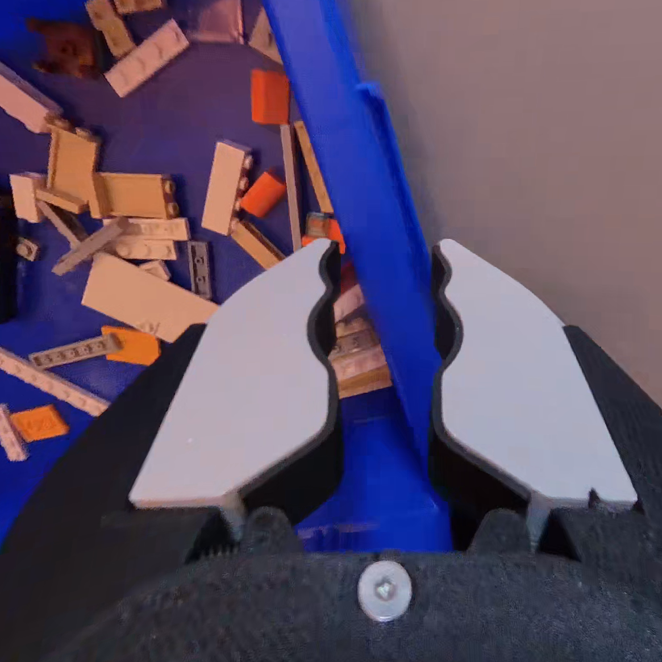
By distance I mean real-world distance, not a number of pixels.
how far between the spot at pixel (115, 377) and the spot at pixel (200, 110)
12.8 cm.

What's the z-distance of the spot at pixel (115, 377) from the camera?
22.6 cm.

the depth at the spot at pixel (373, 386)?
19.3 cm.

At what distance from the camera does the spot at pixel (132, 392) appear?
8.5 cm.

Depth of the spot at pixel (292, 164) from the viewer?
15.3 cm.

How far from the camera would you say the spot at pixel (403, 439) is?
19.0 cm.

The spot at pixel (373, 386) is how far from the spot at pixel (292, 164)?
9.4 cm.

